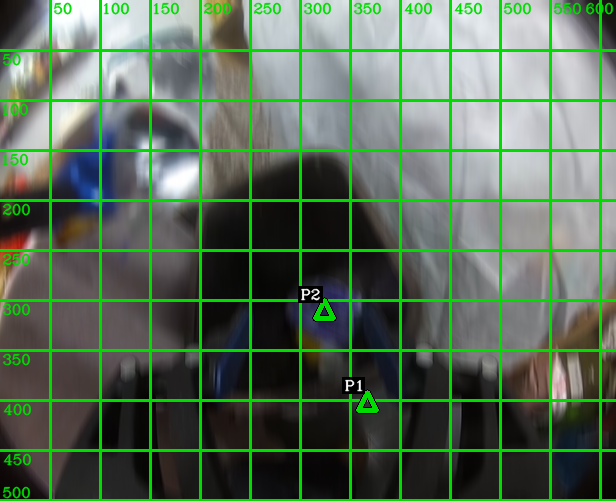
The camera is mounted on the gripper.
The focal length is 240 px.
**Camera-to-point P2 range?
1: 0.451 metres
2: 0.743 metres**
1

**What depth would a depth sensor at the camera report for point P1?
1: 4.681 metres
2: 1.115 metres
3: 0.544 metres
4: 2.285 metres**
3

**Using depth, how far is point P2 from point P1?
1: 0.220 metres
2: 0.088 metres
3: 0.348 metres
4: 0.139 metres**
3

